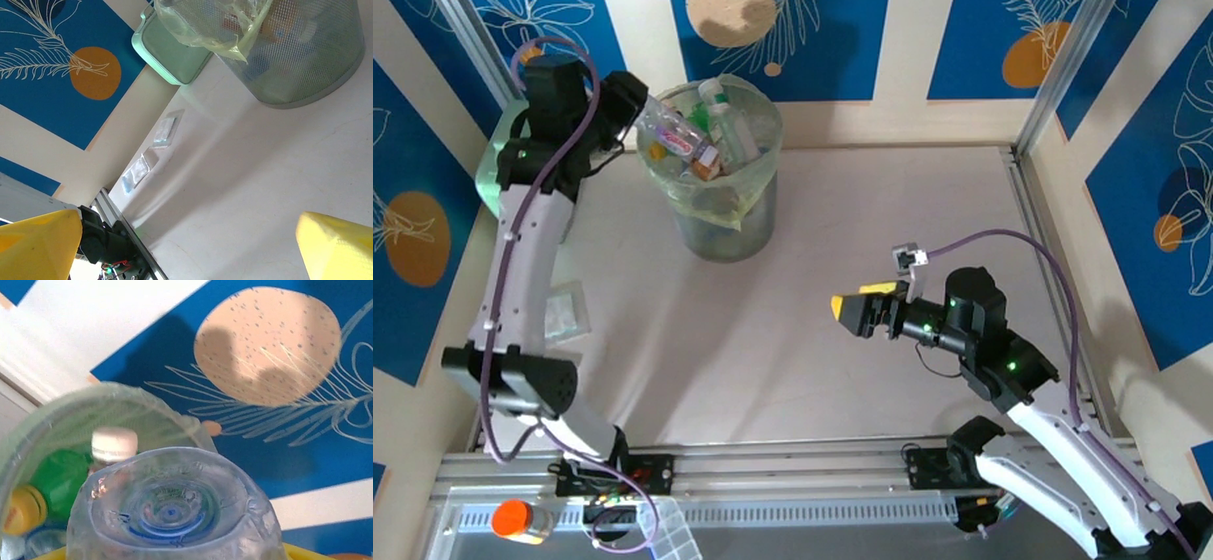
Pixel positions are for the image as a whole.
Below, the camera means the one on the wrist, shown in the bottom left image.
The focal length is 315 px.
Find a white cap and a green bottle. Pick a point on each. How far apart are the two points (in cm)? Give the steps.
White cap: at (115, 443), depth ≈ 21.5 cm
Green bottle: at (68, 483), depth ≈ 24.0 cm
Gap across the image ≈ 5.1 cm
Depth gap = 24.0 - 21.5 = 2.5 cm
Total distance = sqrt(gap across the image^2 + depth gap^2) = sqrt(5.1^2 + 2.5^2) = 5.7 cm
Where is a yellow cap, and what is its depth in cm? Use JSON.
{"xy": [25, 511], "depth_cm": 20.4}
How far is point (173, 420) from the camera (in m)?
0.327
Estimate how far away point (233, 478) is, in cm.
8.1
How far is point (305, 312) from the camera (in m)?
0.342
